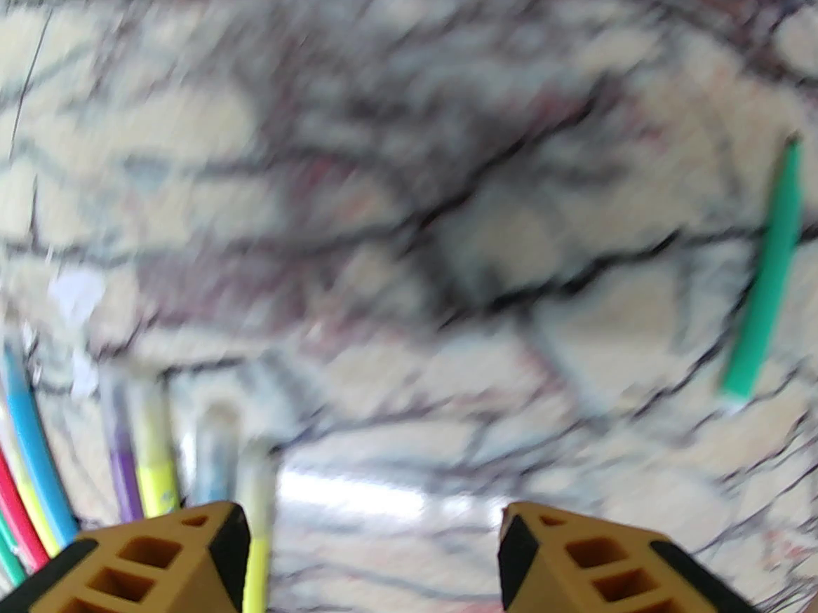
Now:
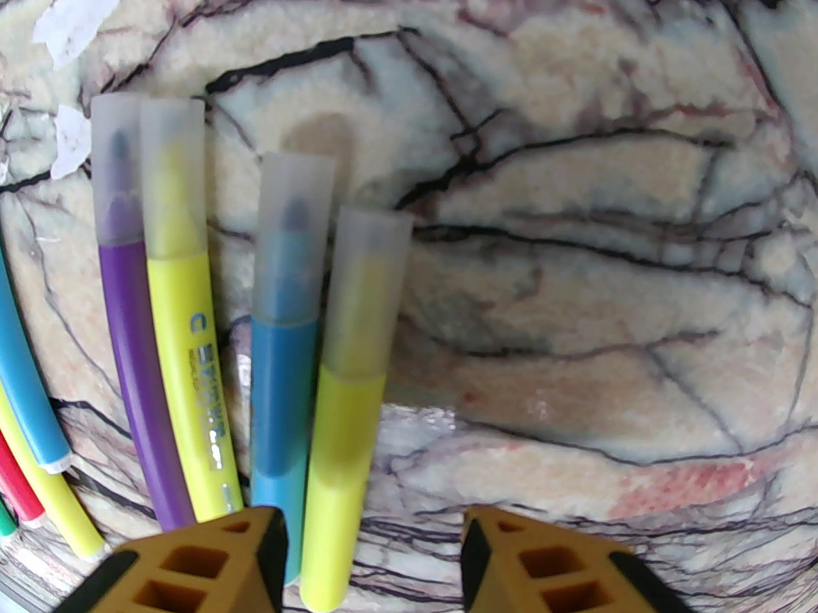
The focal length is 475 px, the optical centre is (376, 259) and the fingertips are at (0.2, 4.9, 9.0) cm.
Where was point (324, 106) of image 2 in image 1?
[227, 395]
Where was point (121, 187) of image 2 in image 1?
[119, 421]
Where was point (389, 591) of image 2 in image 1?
out of view
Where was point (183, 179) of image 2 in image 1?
[153, 426]
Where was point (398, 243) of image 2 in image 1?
[265, 476]
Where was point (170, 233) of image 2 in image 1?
[148, 454]
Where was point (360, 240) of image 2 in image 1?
[247, 471]
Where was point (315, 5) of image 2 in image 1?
[221, 331]
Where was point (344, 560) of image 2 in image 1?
out of view
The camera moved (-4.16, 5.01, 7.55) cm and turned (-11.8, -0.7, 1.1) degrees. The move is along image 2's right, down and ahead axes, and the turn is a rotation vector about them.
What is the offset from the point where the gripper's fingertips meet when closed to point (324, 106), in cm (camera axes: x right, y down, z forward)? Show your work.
Same point in image 1: (227, 395)
Lens distortion: too large to triangulate
Estimated depth ~ 9.9 cm
Right of the camera = (x - centre x) * depth / focal length = (324 - 376) * 9.9 / 475 = -1.1 cm
Down from the camera = (y - centre y) * depth / focal length = (106 - 259) * 9.9 / 475 = -3.2 cm
Offset = (right, down, depth) - fingertips = (-1.1, -3.2, 9.9) - (0.2, 4.9, 9.0) = (-1.3, -8.1, 0.9) cm
Would closing now pinch that exact spot? no
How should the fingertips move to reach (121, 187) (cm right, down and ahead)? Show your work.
Same point in image 1: (119, 421)
Lens distortion: too large to triangulate
Estimated depth ~ 9.6 cm
Right of the camera ~ -5.8 cm
Down from the camera ~ -1.6 cm
Offset = (right, down, depth) - fingertips = (-5.8, -1.6, 9.6) - (0.2, 4.9, 9.0) = (-6.0, -6.5, 0.6) cm
Would closing now pinch that exact spot? no
